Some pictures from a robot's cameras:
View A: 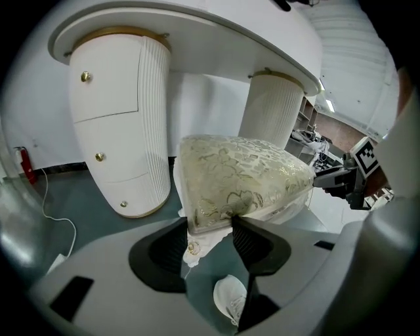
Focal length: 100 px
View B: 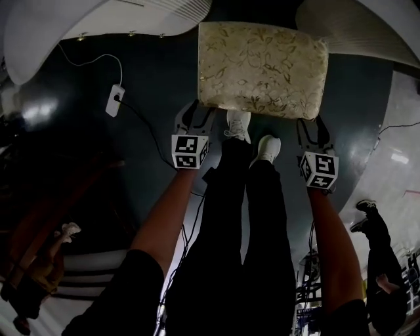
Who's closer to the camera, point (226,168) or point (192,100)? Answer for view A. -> Point (226,168) is the nearer one.
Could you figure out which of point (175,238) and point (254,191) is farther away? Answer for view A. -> Point (254,191) is farther.
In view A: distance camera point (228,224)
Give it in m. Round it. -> 0.09 m or so.
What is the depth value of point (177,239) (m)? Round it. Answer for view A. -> Point (177,239) sits about 0.07 m away.
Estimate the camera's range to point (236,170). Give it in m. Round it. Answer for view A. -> It's roughly 0.12 m from the lens.
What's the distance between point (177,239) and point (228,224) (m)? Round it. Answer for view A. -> roughly 0.05 m
